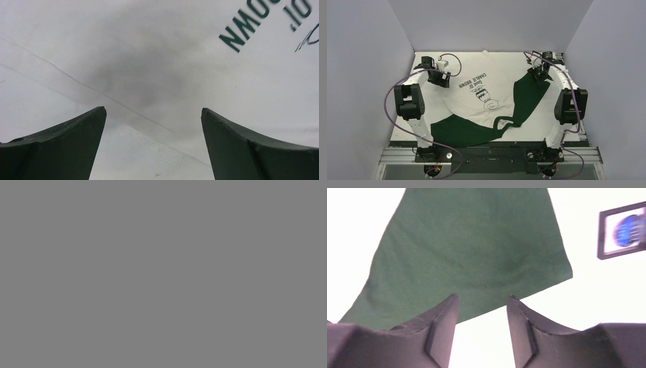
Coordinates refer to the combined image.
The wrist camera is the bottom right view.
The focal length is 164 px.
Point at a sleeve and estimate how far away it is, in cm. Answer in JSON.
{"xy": [477, 244], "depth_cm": 22.0}
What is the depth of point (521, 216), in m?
0.21
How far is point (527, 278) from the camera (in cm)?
24.7
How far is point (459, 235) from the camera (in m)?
0.21
